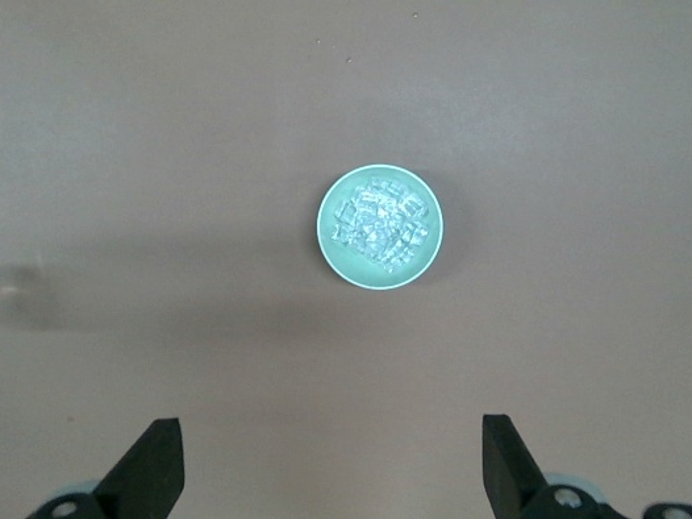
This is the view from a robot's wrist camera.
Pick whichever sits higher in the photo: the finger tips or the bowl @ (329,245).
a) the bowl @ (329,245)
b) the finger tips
a)
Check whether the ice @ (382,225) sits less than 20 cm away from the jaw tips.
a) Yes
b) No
b)
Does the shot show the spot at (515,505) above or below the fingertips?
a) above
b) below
b)
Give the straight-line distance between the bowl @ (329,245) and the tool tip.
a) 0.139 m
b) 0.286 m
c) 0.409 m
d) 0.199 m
c)
